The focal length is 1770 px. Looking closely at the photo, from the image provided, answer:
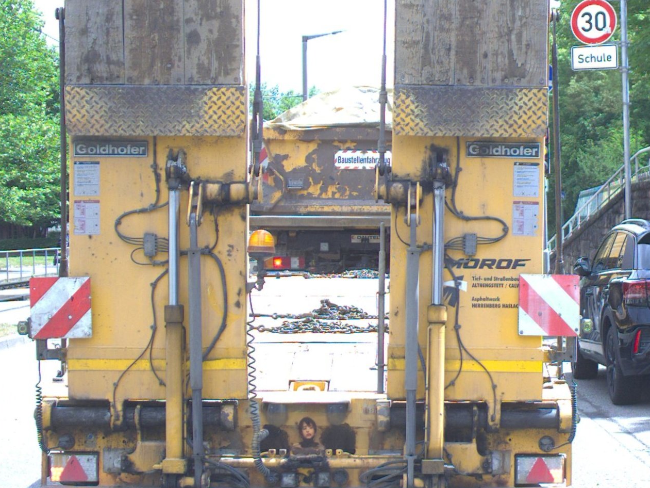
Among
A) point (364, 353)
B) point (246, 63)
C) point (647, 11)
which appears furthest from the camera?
point (647, 11)

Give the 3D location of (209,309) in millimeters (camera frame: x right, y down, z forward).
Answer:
(-534, 298, 8167)

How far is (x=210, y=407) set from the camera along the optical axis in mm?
8267

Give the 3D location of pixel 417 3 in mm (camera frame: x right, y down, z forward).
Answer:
(426, -1095, 8104)

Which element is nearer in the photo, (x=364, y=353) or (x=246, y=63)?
(x=246, y=63)

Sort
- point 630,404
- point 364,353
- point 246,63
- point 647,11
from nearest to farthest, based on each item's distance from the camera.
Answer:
point 246,63
point 364,353
point 630,404
point 647,11

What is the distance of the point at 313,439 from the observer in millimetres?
8521

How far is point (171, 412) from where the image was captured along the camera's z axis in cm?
814

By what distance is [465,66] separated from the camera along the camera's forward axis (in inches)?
319

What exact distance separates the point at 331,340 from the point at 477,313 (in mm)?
2129

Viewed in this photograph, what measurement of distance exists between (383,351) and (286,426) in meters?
1.21

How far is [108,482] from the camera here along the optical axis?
8470 millimetres

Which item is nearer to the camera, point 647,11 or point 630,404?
point 630,404

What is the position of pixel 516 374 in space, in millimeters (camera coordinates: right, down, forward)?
(886, 599, 8163)

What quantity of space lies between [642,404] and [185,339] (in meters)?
7.38

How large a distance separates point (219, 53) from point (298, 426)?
1.82 m

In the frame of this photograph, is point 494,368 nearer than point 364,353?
Yes

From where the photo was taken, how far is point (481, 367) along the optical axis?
27.0 ft

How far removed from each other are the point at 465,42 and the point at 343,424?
1.88 meters

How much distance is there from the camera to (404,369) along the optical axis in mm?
8269

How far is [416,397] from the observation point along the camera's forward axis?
821cm

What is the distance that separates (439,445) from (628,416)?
6.58 metres

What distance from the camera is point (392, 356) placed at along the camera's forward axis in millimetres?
9202
